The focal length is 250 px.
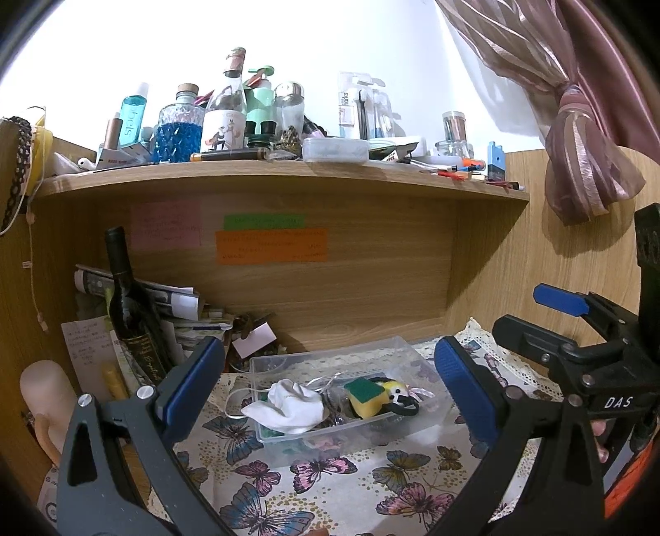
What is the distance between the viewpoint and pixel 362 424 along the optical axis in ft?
0.792

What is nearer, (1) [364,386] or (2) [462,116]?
(1) [364,386]

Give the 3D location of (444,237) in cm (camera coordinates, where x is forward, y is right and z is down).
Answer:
(56.1, 27.5, -7.1)

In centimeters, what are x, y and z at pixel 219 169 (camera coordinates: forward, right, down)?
(21.0, -10.4, -9.1)

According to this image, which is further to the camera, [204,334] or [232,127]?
[204,334]

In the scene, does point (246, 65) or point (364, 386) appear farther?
point (246, 65)

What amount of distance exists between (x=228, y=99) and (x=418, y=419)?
1.520 ft

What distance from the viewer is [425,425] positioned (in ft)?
0.954

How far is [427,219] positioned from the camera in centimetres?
53.8

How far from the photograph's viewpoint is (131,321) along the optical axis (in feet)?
0.765

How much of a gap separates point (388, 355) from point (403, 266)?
0.199m

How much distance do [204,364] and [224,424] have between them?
0.296m

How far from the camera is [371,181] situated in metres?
0.274

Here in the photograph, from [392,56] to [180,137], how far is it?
0.546m

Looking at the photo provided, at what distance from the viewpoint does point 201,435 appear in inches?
10.14

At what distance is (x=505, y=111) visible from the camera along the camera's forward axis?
38.7 centimetres

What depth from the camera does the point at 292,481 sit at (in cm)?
21.3
